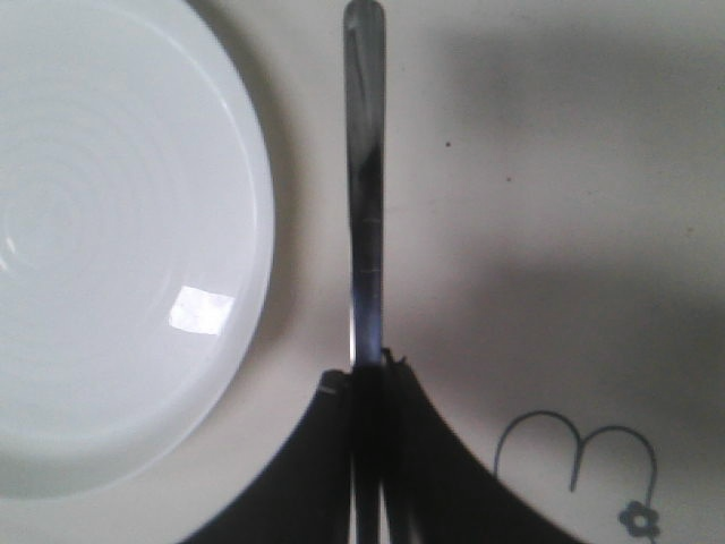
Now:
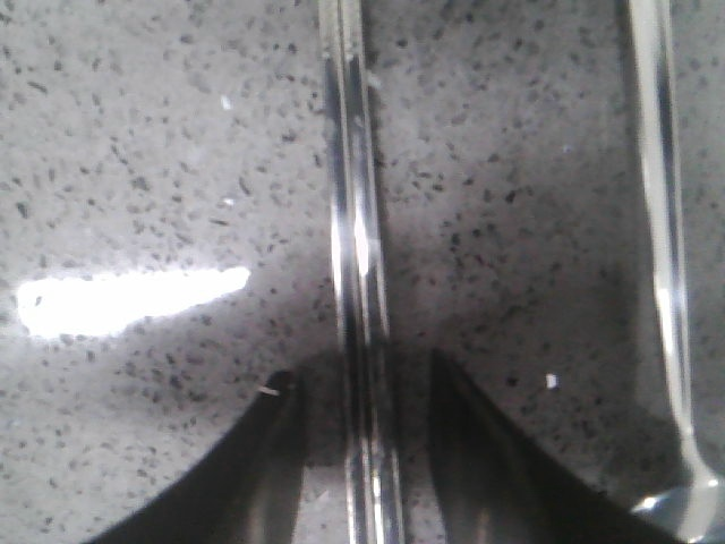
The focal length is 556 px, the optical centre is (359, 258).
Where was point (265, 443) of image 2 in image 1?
on the gripper
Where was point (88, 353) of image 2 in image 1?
out of view
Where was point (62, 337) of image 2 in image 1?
out of view
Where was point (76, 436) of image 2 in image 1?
out of view
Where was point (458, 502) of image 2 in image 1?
on the gripper
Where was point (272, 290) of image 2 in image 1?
out of view
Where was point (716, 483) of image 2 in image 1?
out of view
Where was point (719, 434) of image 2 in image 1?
out of view
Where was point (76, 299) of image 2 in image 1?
out of view
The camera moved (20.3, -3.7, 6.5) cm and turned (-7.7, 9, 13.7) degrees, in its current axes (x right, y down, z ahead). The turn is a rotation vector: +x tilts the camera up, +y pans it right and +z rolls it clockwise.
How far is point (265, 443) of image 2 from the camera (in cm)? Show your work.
Match in image 1: it moves with the camera, so can't triangulate
Depth ≈ 8.5 cm
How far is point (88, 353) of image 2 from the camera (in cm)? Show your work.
Match in image 1: out of view, so can't triangulate
Depth ≈ 12.1 cm
